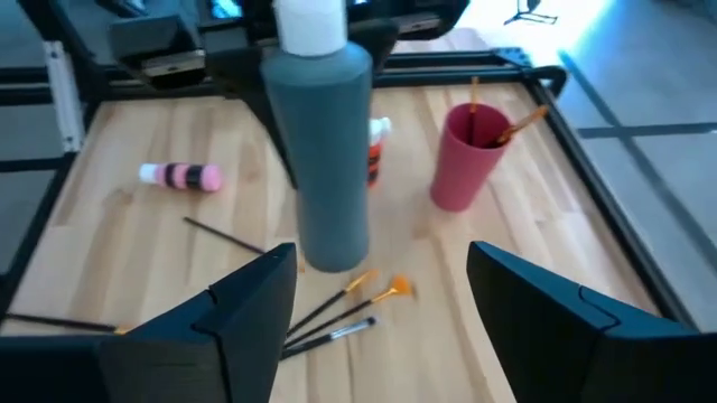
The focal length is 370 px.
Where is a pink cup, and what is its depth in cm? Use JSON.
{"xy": [468, 155], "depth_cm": 39.4}
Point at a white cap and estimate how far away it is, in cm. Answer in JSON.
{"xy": [309, 18], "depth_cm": 13.8}
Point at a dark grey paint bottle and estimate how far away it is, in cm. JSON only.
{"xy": [317, 78], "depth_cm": 14.6}
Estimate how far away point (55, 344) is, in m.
0.03
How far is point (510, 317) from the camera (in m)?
0.09
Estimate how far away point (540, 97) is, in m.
0.62
